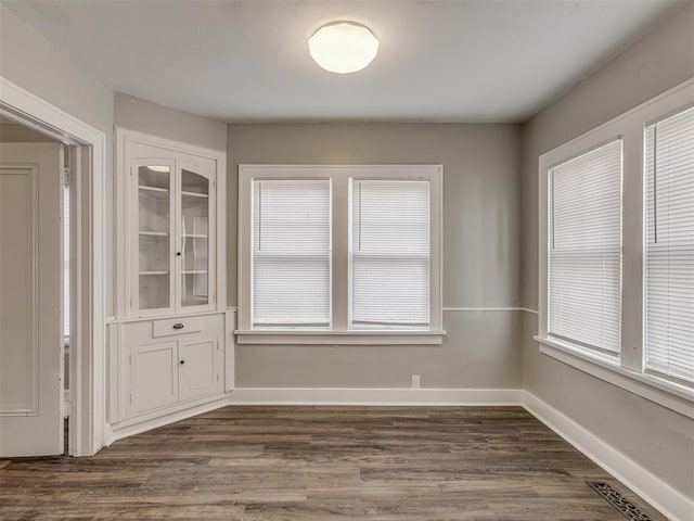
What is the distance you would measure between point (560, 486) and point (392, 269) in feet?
6.63

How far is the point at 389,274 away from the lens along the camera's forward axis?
3559mm

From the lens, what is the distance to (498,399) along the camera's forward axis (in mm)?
3547

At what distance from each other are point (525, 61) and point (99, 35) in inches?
103

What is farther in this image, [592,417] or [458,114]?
[458,114]

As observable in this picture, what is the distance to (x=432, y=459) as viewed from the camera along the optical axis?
2559 mm

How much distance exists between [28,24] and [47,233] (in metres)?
1.26

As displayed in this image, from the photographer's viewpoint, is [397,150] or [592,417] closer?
[592,417]

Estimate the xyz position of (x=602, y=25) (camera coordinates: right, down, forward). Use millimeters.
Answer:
(1408, -1295, 2053)

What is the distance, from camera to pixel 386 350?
355cm

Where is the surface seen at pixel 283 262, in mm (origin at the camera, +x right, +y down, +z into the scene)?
(-609, 16, 3572)

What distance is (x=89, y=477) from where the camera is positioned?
2.36 meters

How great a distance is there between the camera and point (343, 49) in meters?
2.05

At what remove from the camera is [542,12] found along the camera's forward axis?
1.94m

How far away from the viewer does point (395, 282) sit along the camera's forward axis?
140 inches

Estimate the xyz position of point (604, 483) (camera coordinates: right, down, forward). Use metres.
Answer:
(1.58, 1.37, 2.29)

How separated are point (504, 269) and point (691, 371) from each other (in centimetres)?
176

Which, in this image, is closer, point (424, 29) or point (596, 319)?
point (424, 29)

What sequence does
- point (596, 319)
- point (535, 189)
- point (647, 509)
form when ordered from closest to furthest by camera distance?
1. point (647, 509)
2. point (596, 319)
3. point (535, 189)

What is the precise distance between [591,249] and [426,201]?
56.3 inches

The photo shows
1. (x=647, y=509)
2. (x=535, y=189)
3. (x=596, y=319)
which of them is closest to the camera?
(x=647, y=509)

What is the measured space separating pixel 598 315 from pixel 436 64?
202 centimetres

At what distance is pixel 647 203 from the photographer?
2.13 metres
